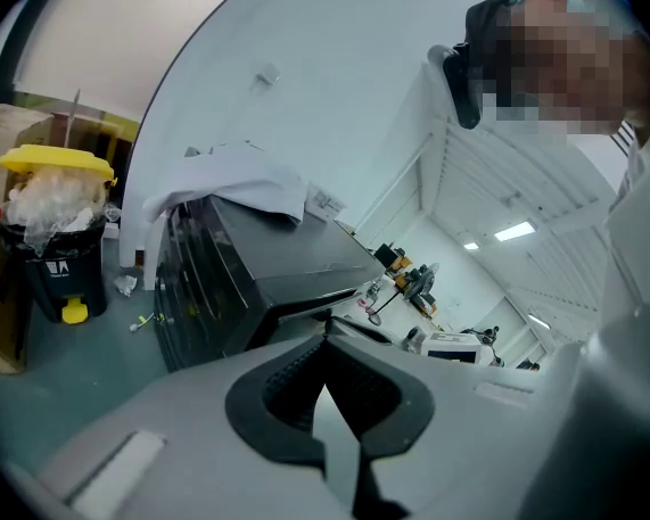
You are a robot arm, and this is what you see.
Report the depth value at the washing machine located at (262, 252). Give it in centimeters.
20.2 centimeters
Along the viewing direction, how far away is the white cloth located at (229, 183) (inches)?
8.9 inches
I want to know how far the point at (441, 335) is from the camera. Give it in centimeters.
18.1 centimeters
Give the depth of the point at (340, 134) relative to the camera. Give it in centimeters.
103.2 centimeters
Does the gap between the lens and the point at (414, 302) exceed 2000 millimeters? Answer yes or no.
yes
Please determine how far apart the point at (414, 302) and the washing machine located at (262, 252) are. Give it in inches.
240.4 inches
